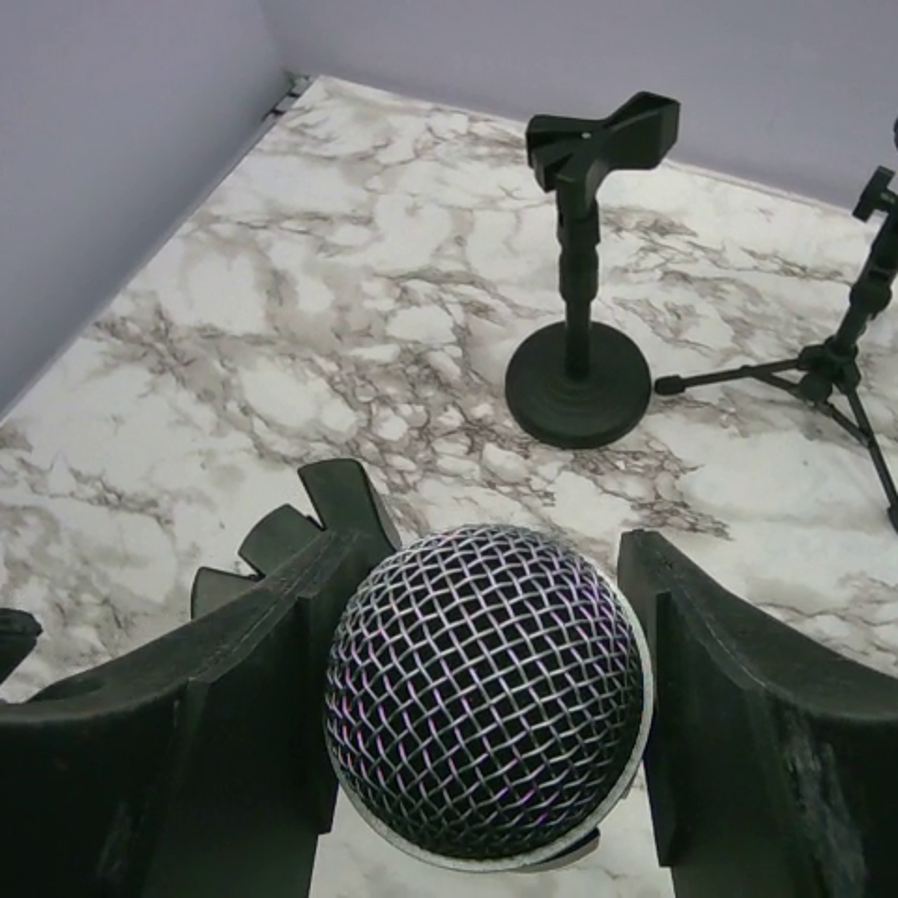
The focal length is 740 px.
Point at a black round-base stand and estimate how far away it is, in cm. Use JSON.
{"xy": [580, 382], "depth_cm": 54.1}
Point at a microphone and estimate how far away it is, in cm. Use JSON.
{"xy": [489, 681], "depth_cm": 9.5}
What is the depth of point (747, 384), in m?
0.555
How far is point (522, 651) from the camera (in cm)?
9.7
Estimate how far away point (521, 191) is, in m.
0.666
